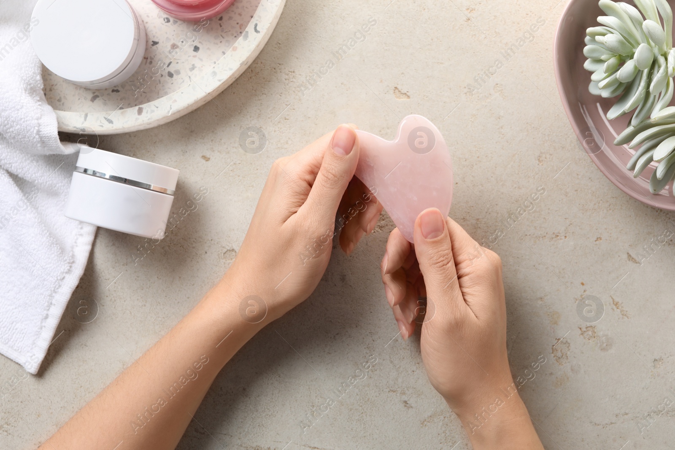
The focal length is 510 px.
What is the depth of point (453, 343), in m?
0.297
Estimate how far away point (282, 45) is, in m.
0.346
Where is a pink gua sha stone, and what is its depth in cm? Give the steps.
Position in the image: (407, 171)
Endpoints: (399, 124), (411, 241)
Span in pixels = √((411 - 399)² + (241 - 124)²) = 118 px
True span ≈ 6.8 cm
Depth = focal length · true span / span in pixels = 510 · 6.8 / 118 = 29.4 cm
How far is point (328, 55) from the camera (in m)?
0.346
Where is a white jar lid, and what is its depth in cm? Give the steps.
Position in the image: (127, 170)
Endpoints: (78, 158), (175, 182)
Span in pixels = √((175 - 78)² + (182 - 158)²) = 100 px
True span ≈ 6.1 cm
Depth = focal length · true span / span in pixels = 510 · 6.1 / 100 = 31.1 cm
